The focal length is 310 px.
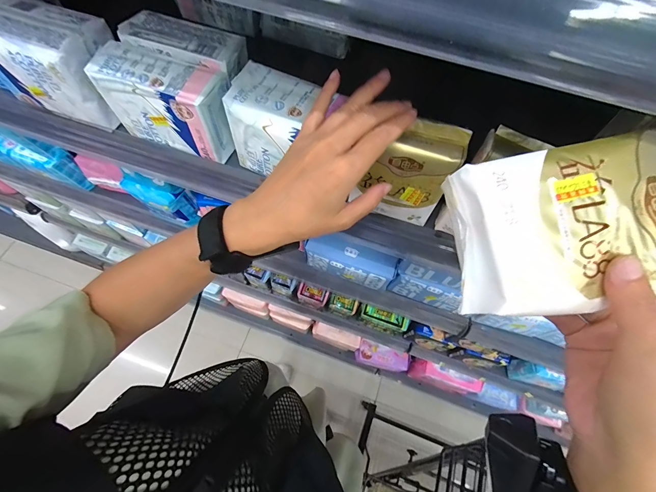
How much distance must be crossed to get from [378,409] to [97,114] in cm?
126.3

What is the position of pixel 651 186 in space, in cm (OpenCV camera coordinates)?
(17.3, -3.2, 16.4)

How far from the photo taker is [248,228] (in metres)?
0.242

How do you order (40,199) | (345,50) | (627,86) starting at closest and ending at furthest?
(627,86) → (345,50) → (40,199)

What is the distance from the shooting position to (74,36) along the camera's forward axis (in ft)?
0.991

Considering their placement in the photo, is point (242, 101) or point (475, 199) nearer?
point (475, 199)

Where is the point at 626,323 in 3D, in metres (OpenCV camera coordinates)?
(0.154, 0.040, 0.158)

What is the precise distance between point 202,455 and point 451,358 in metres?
0.744

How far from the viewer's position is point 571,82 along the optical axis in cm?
15.6

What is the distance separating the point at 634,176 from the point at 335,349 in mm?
1111

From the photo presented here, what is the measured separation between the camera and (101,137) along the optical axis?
385 mm

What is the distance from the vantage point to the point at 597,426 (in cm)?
17.2

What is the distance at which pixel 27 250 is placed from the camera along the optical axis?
4.279ft

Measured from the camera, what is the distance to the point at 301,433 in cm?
36.4

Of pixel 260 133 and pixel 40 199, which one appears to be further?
pixel 40 199

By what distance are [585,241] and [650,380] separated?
0.072 metres

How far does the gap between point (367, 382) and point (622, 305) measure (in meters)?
1.219

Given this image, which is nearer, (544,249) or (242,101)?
(544,249)

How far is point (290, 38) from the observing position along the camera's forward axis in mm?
448

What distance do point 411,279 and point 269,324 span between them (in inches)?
32.13

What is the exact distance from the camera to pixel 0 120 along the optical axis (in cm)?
40.1

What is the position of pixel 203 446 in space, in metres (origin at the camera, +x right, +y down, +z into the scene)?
(-0.097, 0.156, 0.238)

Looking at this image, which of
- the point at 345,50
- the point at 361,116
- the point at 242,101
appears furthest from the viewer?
the point at 345,50
